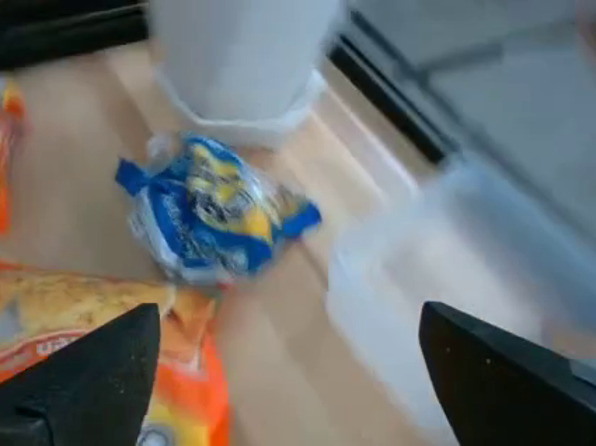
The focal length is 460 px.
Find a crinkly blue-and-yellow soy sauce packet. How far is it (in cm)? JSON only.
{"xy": [215, 218], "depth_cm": 24.5}
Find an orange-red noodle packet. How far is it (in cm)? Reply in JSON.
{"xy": [31, 309], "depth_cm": 22.8}
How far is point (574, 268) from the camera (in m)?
0.27
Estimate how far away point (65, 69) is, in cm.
36.8
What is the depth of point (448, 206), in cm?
32.3
